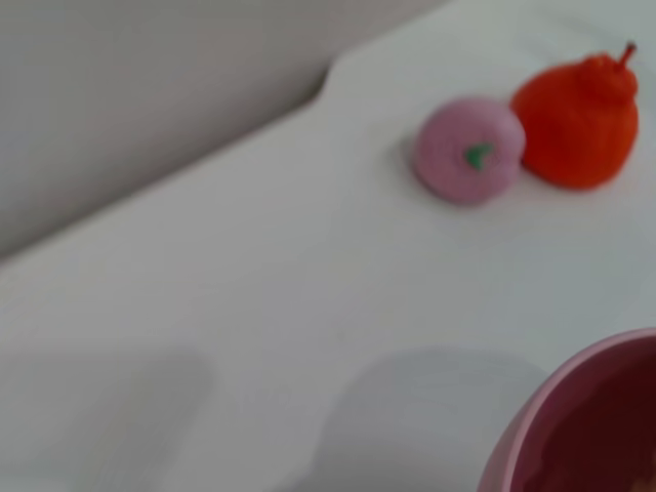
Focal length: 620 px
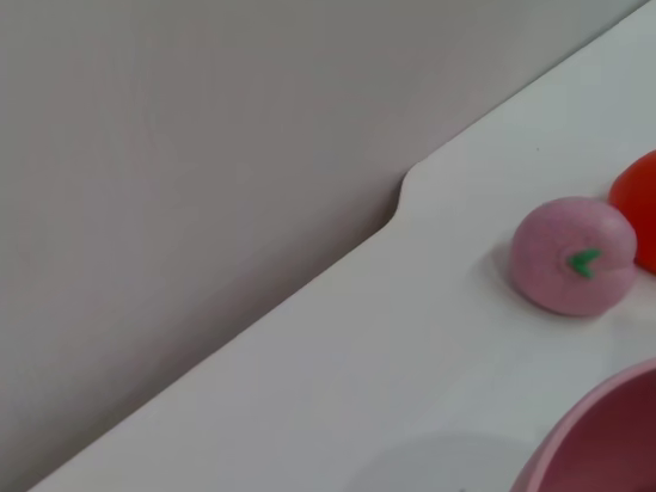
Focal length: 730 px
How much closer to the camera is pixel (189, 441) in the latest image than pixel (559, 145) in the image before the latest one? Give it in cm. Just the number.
5.5
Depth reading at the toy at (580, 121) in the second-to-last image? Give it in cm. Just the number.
38.2
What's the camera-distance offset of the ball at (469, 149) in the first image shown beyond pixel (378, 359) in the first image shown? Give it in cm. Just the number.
5.2
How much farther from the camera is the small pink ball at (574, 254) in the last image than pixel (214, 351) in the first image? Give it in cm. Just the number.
9.0
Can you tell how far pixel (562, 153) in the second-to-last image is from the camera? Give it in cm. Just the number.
39.2
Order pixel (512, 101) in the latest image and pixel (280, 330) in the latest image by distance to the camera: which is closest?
pixel (280, 330) in the latest image
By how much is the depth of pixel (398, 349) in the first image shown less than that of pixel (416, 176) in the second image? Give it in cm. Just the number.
15.9
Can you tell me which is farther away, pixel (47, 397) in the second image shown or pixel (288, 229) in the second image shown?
pixel (288, 229) in the second image shown
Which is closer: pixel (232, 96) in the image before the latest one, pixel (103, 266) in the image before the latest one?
pixel (103, 266) in the image before the latest one
